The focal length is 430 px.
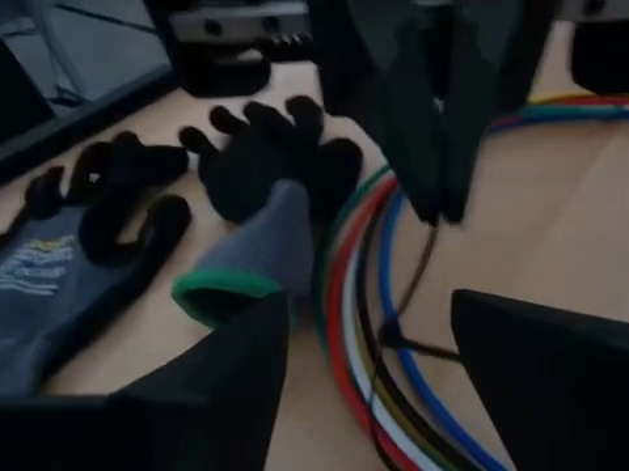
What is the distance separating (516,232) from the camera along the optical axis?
21.8 centimetres

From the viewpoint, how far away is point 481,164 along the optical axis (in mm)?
260

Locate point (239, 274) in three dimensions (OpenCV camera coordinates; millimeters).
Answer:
(-26, 13, 147)

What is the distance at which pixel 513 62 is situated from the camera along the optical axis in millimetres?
128

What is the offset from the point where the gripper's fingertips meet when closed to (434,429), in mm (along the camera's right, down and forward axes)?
(30, 55, 51)

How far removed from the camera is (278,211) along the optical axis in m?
0.16

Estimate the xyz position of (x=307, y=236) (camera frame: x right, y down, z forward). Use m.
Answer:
(-0.003, 0.000, 0.177)

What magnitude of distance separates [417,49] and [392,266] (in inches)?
5.12

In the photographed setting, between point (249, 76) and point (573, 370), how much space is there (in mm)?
154

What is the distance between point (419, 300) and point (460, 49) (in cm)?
12.5

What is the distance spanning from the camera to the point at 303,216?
0.566 feet

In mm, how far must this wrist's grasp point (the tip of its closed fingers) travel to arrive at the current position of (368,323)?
91

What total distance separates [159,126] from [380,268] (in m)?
0.25

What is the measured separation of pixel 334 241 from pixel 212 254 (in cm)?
9.5

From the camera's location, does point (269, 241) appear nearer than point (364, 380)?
Yes

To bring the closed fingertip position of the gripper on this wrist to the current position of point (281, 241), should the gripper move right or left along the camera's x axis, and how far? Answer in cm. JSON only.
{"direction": "left", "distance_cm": 2.8}

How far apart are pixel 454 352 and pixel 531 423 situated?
0.11 m

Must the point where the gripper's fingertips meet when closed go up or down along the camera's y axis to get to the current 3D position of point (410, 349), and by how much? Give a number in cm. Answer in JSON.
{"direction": "down", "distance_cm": 3.0}

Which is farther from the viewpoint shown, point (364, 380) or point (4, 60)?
point (4, 60)

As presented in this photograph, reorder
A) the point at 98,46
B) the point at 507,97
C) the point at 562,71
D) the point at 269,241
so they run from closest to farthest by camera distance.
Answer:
the point at 507,97 → the point at 269,241 → the point at 562,71 → the point at 98,46

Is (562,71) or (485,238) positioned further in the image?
(562,71)

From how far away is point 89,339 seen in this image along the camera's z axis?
0.22 metres

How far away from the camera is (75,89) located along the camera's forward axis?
243.6 centimetres

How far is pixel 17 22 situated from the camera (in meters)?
2.22

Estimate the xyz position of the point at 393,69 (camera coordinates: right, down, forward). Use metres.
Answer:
(0.020, -0.041, 0.103)

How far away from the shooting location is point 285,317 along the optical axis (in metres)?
0.09

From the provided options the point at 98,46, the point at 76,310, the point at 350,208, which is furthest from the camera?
the point at 98,46
